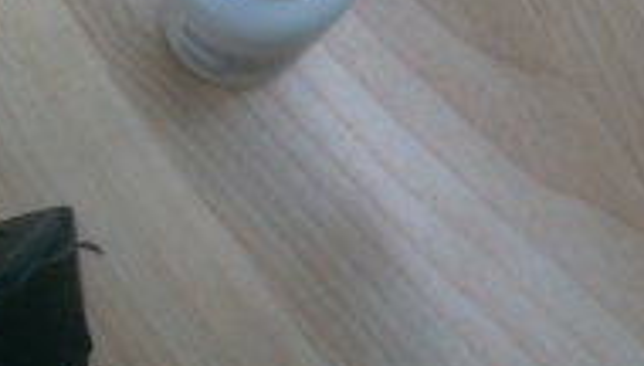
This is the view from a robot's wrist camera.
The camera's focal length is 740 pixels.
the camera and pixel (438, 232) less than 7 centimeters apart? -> no
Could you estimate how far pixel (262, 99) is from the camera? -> 15.5 centimeters
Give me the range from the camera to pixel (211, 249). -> 15.2 centimeters
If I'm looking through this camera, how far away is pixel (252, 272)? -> 15.3 centimeters
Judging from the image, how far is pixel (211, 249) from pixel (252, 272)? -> 1.0 centimeters
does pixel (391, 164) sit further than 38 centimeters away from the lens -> no
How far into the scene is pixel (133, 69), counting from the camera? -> 14.9 centimeters
